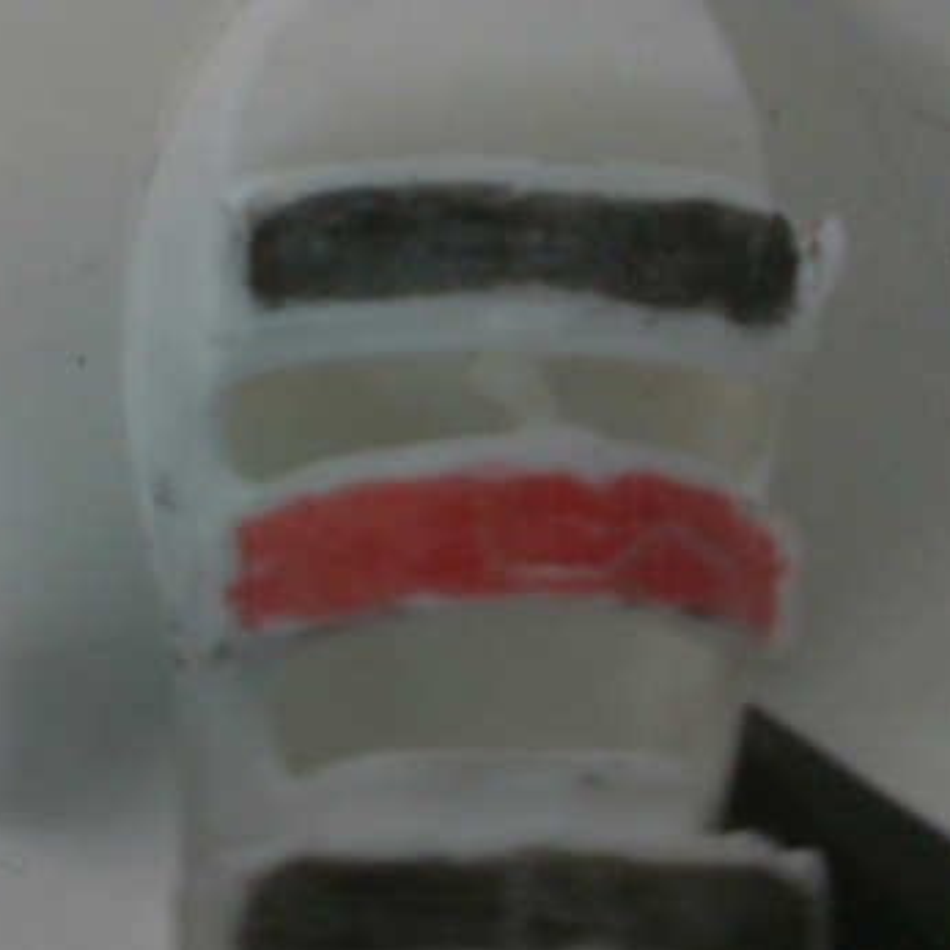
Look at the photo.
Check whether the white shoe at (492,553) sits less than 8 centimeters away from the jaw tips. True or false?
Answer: true
